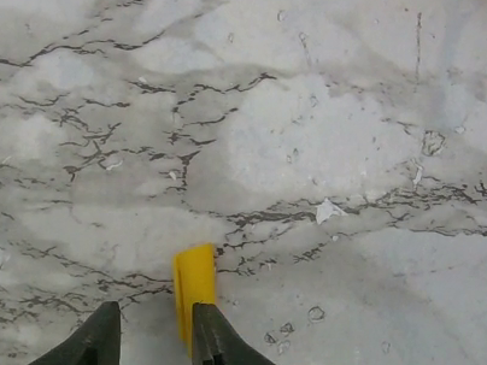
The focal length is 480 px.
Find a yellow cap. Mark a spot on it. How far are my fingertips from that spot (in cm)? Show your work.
Where the fingertips would meet: pixel (156, 312), depth: about 14.9 cm
Yellow cap: pixel (193, 264), depth: about 16.7 cm
Ahead = object depth - fingertip depth = 16.7 - 14.9 = 1.8 cm
Right of the fingertips: about 1.2 cm
Down from the fingertips: about -1.5 cm
Distance = sqrt(ahead^2 + right^2 + down^2) = sqrt(1.8^2 + 1.2^2 + (-1.5)^2) = 2.6 cm
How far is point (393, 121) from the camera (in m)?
0.16
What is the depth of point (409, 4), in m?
0.16
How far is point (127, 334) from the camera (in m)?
0.18
